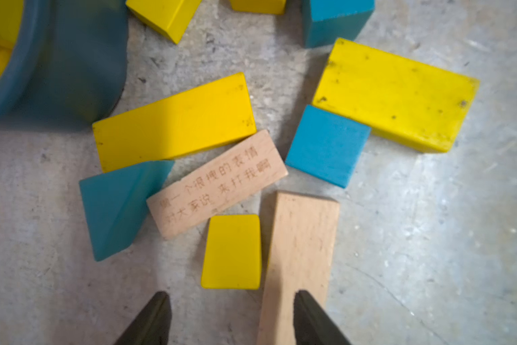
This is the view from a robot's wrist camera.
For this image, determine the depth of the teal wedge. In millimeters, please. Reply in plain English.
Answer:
Looks like 110 mm.
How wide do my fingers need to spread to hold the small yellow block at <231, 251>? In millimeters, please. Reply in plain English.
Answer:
Roughly 29 mm.
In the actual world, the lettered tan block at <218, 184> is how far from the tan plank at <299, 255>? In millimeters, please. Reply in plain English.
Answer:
The distance is about 51 mm.
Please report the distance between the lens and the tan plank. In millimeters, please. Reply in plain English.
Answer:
Approximately 110 mm.
